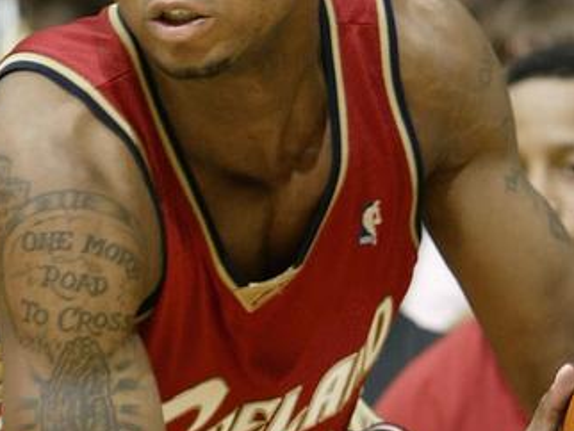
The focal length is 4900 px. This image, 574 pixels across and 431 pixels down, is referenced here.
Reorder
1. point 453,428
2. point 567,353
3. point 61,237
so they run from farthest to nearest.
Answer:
point 453,428 > point 567,353 > point 61,237

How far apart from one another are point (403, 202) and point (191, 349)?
561mm

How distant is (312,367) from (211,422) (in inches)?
8.2

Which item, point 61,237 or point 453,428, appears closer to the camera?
point 61,237

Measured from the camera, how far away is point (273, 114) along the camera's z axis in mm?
7729

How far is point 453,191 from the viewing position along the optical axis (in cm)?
825

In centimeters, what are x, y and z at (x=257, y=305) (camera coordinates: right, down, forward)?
(-5, 14, 776)

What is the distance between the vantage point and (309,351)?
26.1ft

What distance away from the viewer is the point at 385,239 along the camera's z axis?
8064 millimetres

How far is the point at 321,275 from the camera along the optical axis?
7.93m

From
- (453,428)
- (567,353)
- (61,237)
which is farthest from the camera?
(453,428)

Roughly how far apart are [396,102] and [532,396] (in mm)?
835

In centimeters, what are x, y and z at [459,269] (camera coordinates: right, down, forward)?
(30, 9, 843)

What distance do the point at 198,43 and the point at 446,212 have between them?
1.22m

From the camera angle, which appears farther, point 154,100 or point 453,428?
point 453,428

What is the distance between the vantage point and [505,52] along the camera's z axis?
45.7ft

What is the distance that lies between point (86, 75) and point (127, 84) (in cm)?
12

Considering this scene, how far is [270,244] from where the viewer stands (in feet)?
25.8

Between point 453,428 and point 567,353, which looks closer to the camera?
point 567,353

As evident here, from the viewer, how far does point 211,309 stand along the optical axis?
7.66 metres

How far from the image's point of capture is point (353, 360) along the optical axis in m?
8.22

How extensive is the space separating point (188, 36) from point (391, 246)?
106 cm

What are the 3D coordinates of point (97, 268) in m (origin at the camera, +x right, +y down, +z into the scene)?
(-0.27, 0.08, 7.06)
